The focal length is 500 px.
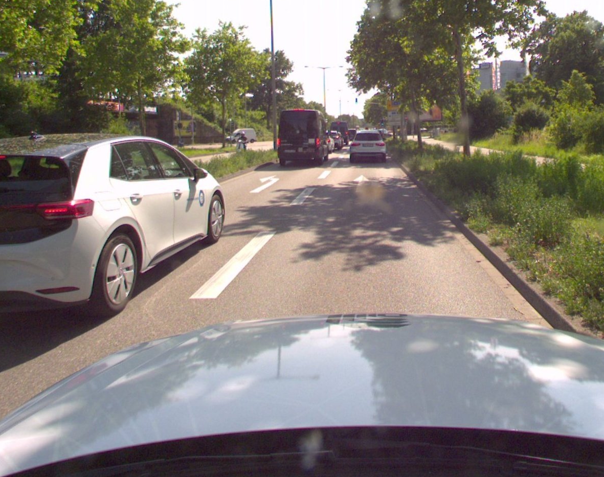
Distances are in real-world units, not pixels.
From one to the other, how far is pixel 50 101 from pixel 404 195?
41673 mm

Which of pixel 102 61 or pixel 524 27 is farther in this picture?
pixel 102 61

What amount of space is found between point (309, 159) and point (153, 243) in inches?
667

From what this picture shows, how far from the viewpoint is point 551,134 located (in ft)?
83.5

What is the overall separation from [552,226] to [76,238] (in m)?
5.07

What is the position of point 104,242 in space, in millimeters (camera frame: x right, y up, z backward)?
(-1590, 1, -4366)

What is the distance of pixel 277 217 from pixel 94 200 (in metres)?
5.20

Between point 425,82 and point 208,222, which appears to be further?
point 425,82

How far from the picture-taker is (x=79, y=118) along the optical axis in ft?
140

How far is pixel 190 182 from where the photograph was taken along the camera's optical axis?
6.37m

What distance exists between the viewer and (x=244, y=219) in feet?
30.4

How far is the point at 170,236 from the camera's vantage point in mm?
5704

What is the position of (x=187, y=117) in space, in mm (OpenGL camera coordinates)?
(-17032, 17896, -74997)

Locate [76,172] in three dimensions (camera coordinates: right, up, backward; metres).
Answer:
(-1.80, 0.55, -4.21)

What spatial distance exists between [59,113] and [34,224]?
149 ft

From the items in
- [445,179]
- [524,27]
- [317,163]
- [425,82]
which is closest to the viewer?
[445,179]

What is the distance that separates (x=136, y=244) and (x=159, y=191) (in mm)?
710

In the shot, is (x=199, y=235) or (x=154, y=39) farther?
(x=154, y=39)

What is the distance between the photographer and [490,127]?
46.1 meters

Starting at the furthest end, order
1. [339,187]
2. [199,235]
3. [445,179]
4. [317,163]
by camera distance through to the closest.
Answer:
[317,163] > [339,187] > [445,179] > [199,235]

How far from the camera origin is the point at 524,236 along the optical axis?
5443 millimetres

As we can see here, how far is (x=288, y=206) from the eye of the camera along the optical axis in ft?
34.6

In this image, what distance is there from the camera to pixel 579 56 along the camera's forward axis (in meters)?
70.7
